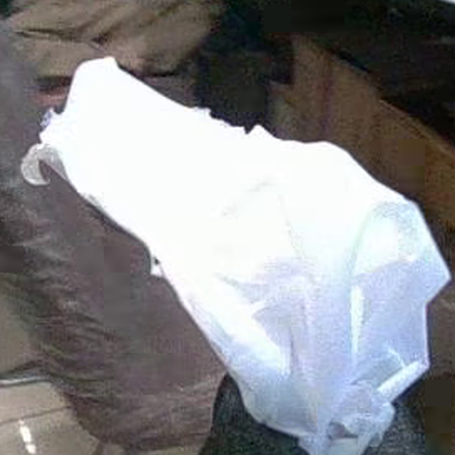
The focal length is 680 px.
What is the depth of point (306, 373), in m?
0.070
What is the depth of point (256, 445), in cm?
6.7
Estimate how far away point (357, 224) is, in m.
0.075
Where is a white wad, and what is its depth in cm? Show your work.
Location: (255, 243)
Edge pixels: (186, 307), (351, 157)
Span in the image = sqrt((351 - 186)^2 + (307 - 157)^2) = 223 px
True span: about 2.7 cm
Depth = focal length * true span / span in the image = 680 * 2.7 / 223 = 8.2 cm
